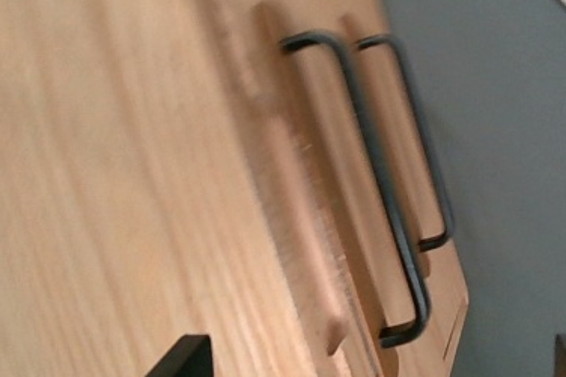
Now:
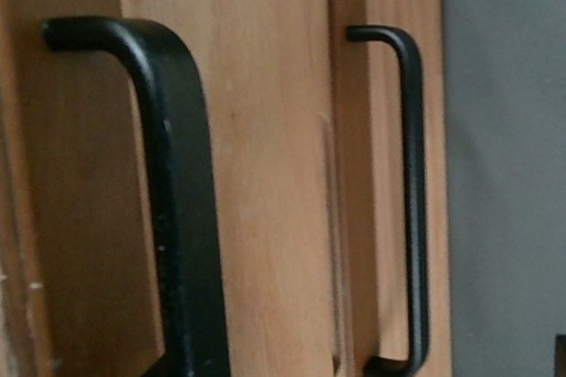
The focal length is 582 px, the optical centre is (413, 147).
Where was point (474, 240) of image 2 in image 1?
[452, 175]
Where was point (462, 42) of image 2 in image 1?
[411, 45]
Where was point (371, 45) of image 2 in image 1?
[368, 51]
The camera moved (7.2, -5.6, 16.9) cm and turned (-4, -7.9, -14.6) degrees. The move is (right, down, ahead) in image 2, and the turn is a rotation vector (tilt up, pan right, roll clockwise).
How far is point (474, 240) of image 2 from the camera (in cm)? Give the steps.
In image 1: (452, 175)
Lens distortion: small
With the camera's turn undone = (452, 175) rotated by (4, 7.9, 14.6) degrees = (530, 154)
Disparity in y = 154 - 240 = -86 px
Pixels from centre = 154 - 147 = 7 px
Depth = (focal length * move down - pixels from centre * move ahead) / disparity = (582 * (-5.6) - 7 * 16.9) / (-86) = (-3259.2 - 118.3) / (-86) = -3377.5 / (-86) = 39.3 cm
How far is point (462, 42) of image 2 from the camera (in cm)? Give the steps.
In image 1: (411, 45)
Lens distortion: small
With the camera's turn undone = (411, 45) rotated by (4, 7.9, 14.6) degrees = (523, 15)
Disparity in x = 523 - 462 = 61 px
Pixels from centre = 523 - 413 = 110 px
Depth = (focal length * move right - pixels from centre * move ahead) / disparity = (582 * 7.2 - 110 * 16.9) / 61 = (4190.4 - 1859) / 61 = 2331.4 / 61 = 38.2 cm
